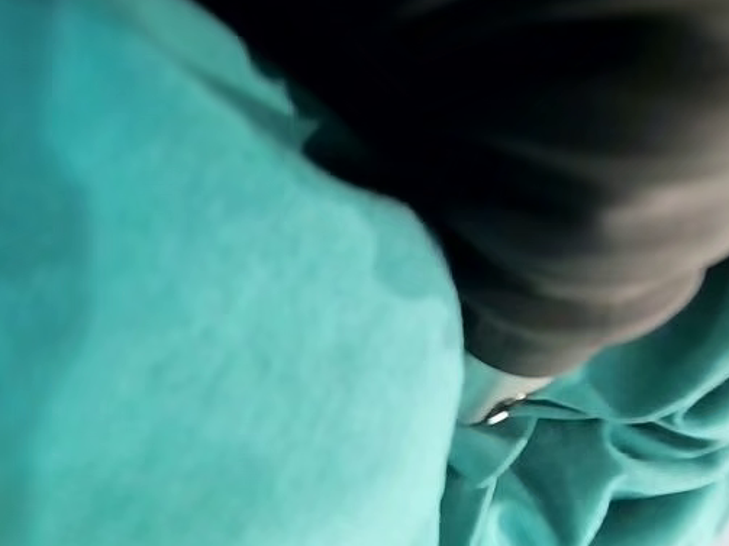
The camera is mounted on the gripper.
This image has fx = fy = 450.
<question>Along the viewing direction, how far away is the point at (565, 232), in centimetres?</question>
<answer>7.0</answer>
<question>How much distance lies between the point at (618, 416) and the point at (615, 197), point to point, in centimetres?</question>
<answer>5.7</answer>
<question>the depth at the point at (390, 455), in centimetres?</question>
<answer>7.4</answer>
<question>Check: the point at (322, 316) nearer than 10cm to camera? Answer yes or no.</question>
<answer>yes</answer>
<question>Please report the distance between the lens and the point at (52, 258). Report lengths in centimetres.</question>
<answer>4.9</answer>
<question>Not the pixel distance, the real one: how far is the point at (565, 232) from the point at (390, 455), in centimetres?</question>
<answer>4.5</answer>
<question>Next: the point at (615, 197) or the point at (618, 416), which is closer to the camera?</question>
<answer>point at (615, 197)</answer>
